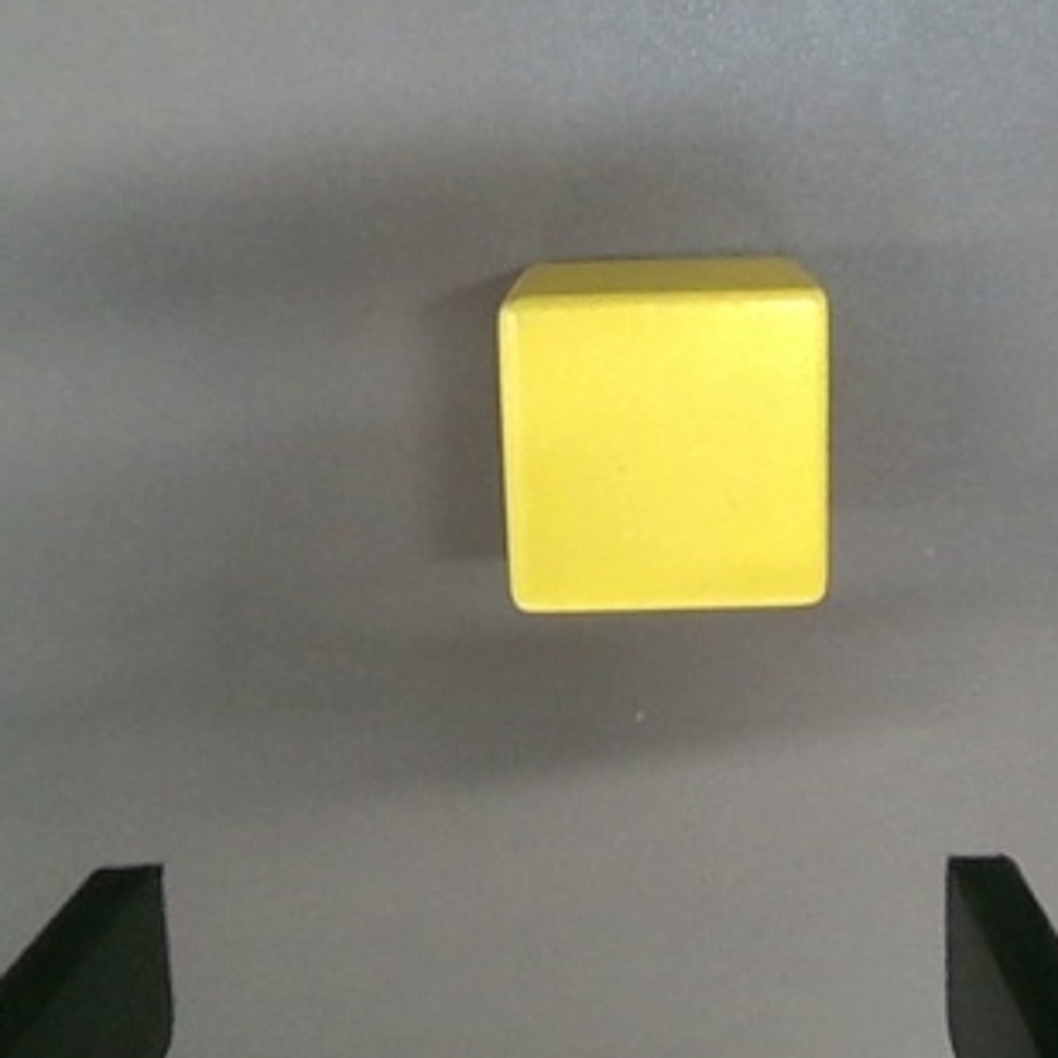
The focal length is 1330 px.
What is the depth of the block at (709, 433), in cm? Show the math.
Physical size ≈ 5.0 cm
Edge pixels: (501, 439), (830, 430)
Size in pixels = √((830 − 501)² + (439 − 430)²) = 329 px
Distance = focal length × physical size ÷ size in pixels = 1330 × 5.0 ÷ 329 = 20.2 cm
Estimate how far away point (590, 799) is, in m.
0.27
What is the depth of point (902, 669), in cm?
25.9
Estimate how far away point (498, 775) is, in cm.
26.4
